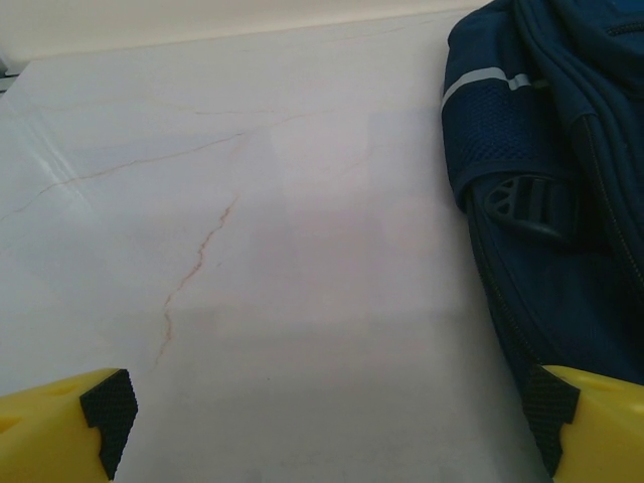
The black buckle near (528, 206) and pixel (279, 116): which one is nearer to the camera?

the black buckle near (528, 206)

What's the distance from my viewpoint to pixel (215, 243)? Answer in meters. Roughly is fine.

~0.21 m

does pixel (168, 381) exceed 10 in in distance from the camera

no

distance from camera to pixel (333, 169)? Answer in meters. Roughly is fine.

~0.24 m

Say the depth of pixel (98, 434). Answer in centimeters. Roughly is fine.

~8 cm

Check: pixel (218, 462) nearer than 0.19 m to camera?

yes

